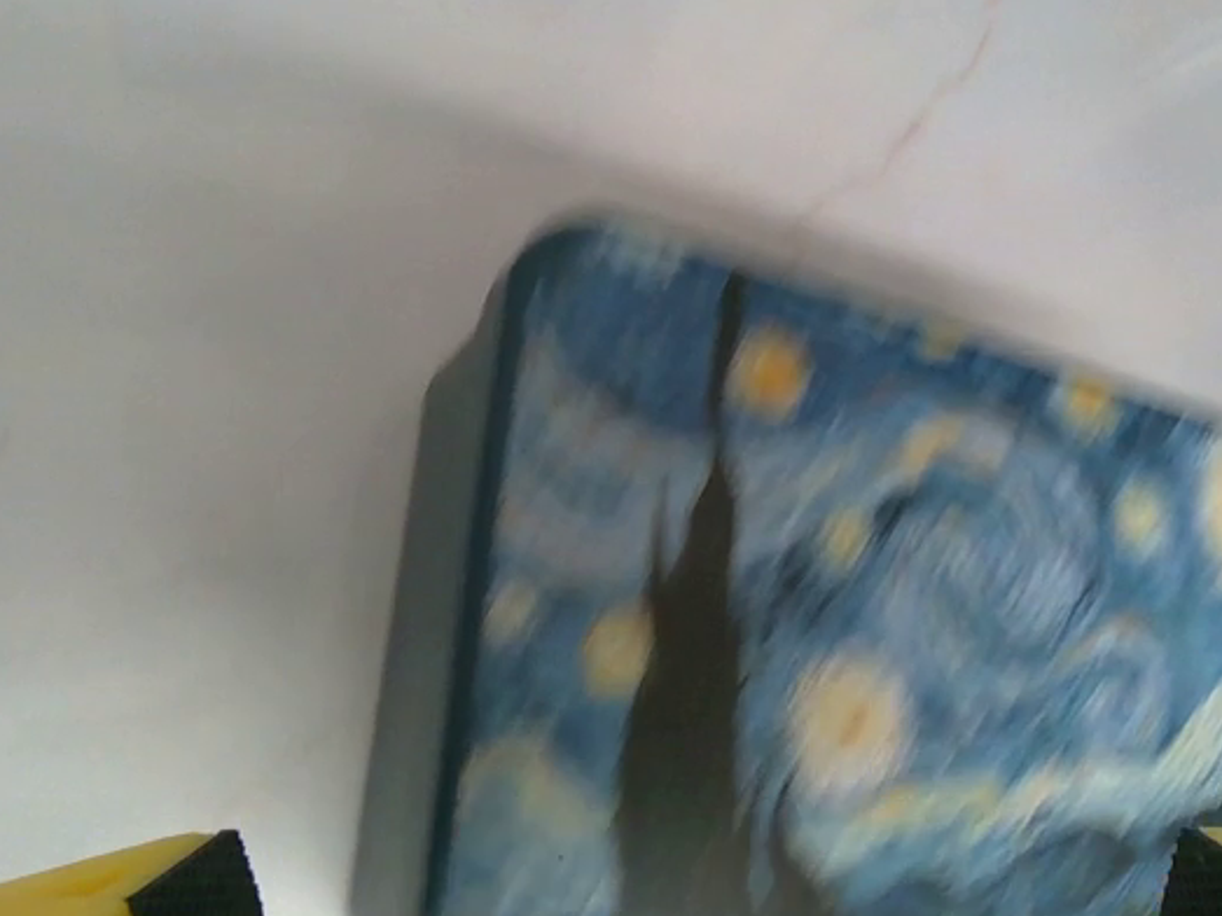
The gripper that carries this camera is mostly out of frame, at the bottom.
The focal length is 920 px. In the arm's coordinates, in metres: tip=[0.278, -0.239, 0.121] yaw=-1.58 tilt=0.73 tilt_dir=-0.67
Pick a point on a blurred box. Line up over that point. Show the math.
Blurred box: at (872, 702)
Spot straight below the gripper: (576, 820)
Error right in the picture ≈ 0.049 m
Error up in the picture ≈ 0.013 m
Picture right, in the arm's axes = (cos(yaw), sin(yaw)) = (cos(-1.58), sin(-1.58)) = (-0.009, -1.000)
Picture up, in the arm's axes = (-sin(yaw), cos(yaw)) = (1.000, -0.009)
Move = error right * picture right + error up * picture up = 0.049 * (-0.009, -1.000) + 0.013 * (1.000, -0.009) = (0.013, -0.049) m
Goal = tip + move = (0.278, -0.239) + (0.013, -0.049) = (0.291, -0.288) m
Length of the move = sqrt(0.013^2 + (-0.049)^2) = 0.051 m
Already lined up (within 0.02 m)? 0.051 >= 0.02, so no
